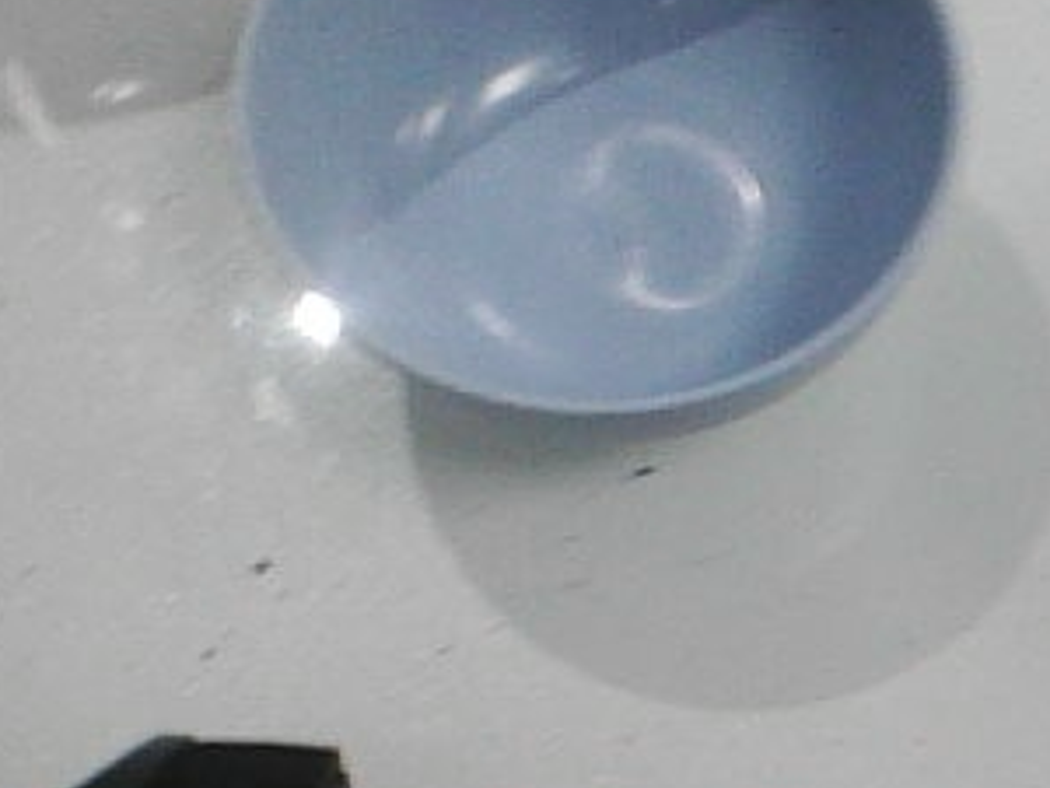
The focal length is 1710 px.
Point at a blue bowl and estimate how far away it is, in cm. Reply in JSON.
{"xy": [600, 78], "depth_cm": 37.5}
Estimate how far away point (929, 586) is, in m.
0.339
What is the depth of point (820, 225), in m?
0.358
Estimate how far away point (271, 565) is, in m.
0.345
